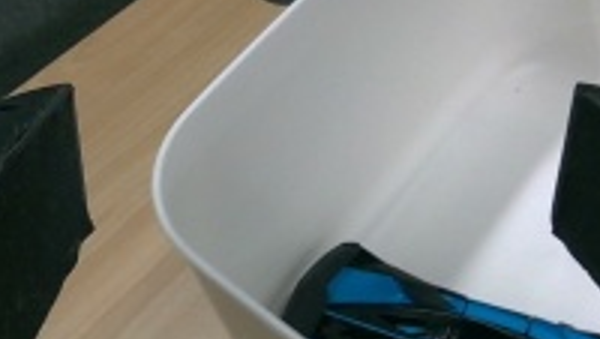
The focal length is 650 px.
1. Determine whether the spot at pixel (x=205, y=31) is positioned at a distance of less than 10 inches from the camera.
no
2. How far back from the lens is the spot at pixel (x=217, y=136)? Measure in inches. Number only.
7.7
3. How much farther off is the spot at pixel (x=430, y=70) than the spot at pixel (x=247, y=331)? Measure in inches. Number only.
5.0
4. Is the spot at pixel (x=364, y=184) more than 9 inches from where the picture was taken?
yes
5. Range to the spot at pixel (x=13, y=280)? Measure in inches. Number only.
3.1
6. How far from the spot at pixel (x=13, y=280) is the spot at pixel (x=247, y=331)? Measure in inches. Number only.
4.1
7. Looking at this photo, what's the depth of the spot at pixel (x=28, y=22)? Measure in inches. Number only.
60.5
